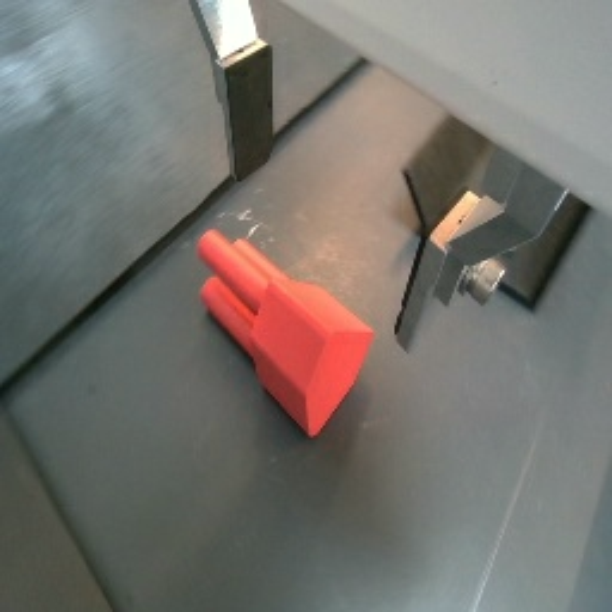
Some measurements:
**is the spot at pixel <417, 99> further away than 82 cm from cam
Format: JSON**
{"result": false}

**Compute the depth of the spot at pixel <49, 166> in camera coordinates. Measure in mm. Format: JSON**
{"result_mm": 236}

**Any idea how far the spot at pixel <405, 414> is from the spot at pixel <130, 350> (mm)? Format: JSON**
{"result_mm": 171}

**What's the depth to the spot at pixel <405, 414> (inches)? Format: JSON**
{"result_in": 8.3}

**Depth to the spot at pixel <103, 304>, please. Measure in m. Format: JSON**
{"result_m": 0.255}

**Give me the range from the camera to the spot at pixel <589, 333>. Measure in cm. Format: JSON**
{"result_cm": 23.3}

